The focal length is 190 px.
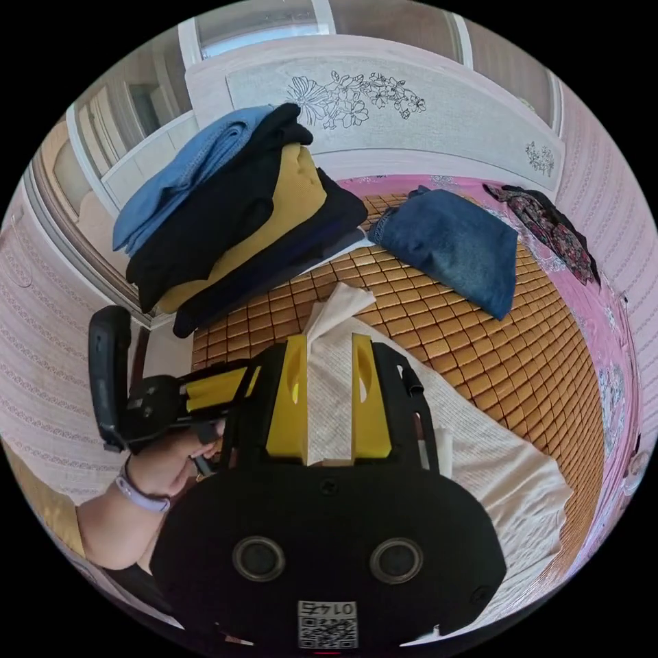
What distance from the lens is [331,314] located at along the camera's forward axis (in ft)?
0.870

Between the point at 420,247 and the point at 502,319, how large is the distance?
0.185 metres

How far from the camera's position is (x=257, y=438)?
61 mm

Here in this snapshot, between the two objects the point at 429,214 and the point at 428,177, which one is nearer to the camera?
the point at 429,214

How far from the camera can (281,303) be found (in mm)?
293

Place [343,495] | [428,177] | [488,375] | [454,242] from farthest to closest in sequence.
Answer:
[428,177], [454,242], [488,375], [343,495]

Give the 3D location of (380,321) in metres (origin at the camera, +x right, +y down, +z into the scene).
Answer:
(0.071, -0.018, 0.259)

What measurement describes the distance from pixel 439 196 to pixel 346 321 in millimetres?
321

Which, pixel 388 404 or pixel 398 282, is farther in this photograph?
pixel 398 282

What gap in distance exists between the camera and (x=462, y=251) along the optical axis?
0.262 meters

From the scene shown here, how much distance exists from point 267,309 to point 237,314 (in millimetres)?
55

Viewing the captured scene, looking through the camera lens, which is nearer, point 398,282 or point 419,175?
point 398,282

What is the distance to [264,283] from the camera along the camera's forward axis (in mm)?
280

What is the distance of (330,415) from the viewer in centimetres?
20.9

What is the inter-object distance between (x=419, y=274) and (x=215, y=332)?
1.150 ft

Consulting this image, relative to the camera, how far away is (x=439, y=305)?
0.262m

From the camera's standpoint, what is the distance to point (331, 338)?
9.95 inches

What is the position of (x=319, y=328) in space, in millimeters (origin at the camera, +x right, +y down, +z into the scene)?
(-14, -8, 259)

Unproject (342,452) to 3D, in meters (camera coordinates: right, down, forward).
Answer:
(0.014, 0.128, 0.188)

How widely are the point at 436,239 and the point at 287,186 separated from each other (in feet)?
0.820

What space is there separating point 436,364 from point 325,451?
0.171 meters

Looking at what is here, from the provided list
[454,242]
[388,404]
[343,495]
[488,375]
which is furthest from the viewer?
[454,242]

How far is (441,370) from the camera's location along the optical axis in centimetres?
21.8
